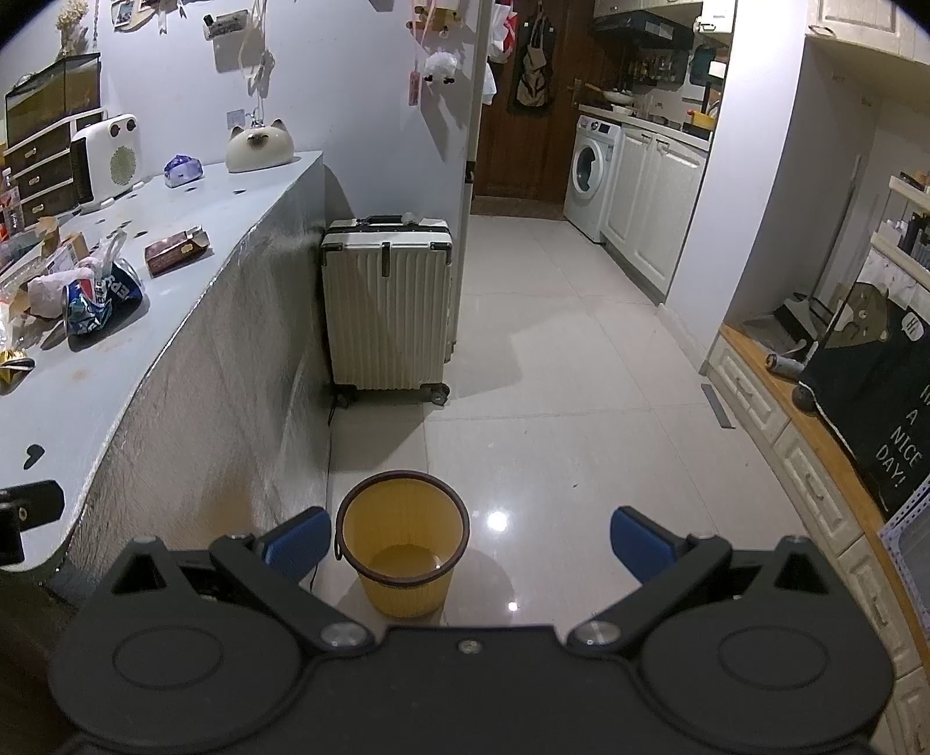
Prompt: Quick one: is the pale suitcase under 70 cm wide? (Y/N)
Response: Y

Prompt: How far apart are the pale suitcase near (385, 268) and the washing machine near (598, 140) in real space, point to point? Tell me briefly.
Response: Just about 217 cm.

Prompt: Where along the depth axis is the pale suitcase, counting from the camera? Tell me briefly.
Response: That's 106 cm.

